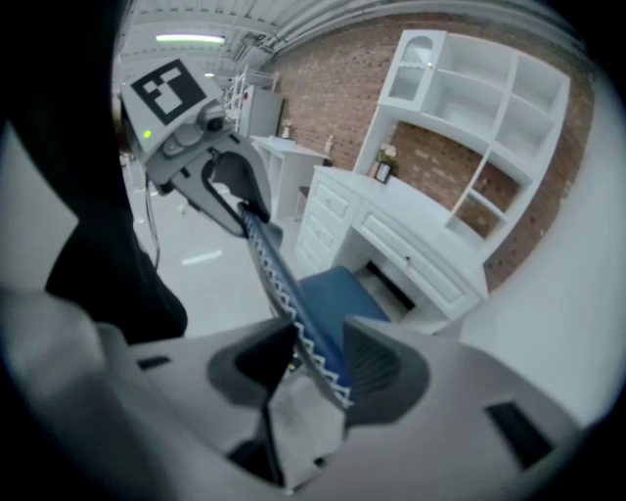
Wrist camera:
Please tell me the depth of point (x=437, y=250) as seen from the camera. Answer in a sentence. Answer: Point (x=437, y=250) lies at roughly 428 mm from the camera.
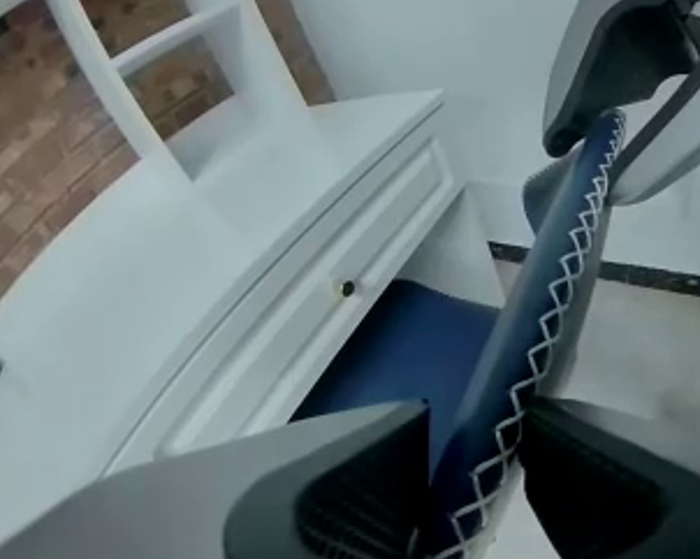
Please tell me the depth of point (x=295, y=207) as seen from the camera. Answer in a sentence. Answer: Point (x=295, y=207) lies at roughly 394 mm from the camera.
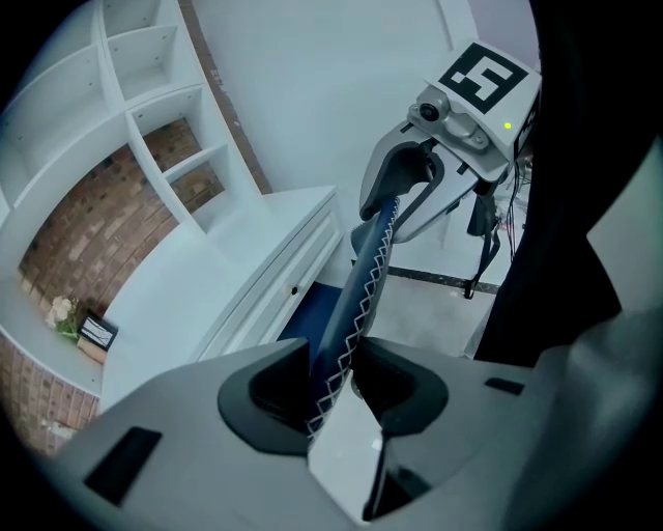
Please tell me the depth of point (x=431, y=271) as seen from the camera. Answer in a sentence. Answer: Point (x=431, y=271) lies at roughly 874 mm from the camera.
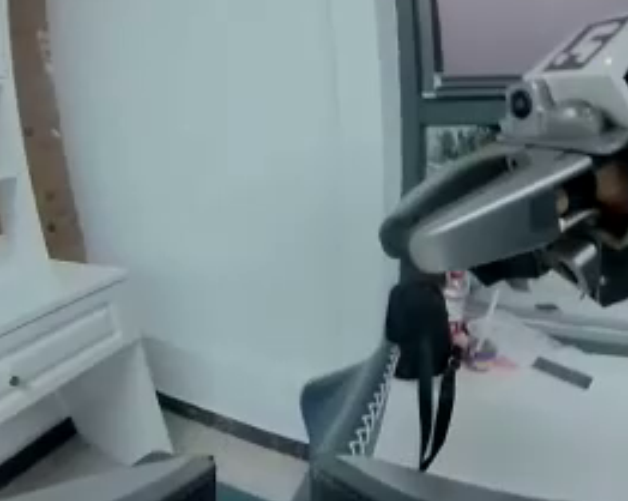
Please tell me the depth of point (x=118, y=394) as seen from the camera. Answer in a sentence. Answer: Point (x=118, y=394) lies at roughly 857 mm from the camera.
